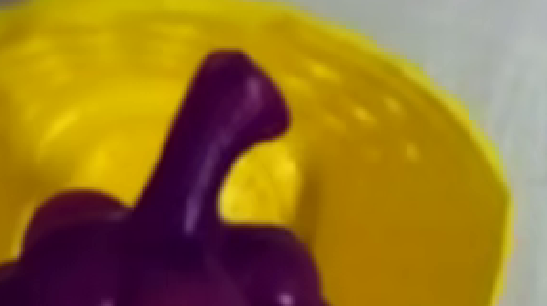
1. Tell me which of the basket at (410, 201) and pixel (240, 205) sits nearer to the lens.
The basket at (410, 201), it seems.
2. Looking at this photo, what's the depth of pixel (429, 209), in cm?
The depth is 26.3cm.
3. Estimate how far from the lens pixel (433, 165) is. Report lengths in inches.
Its depth is about 10.2in.
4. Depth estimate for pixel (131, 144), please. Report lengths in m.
Roughly 0.316m.
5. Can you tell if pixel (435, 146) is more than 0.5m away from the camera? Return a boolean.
False
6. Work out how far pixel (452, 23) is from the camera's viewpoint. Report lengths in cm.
About 35.4cm from the camera.
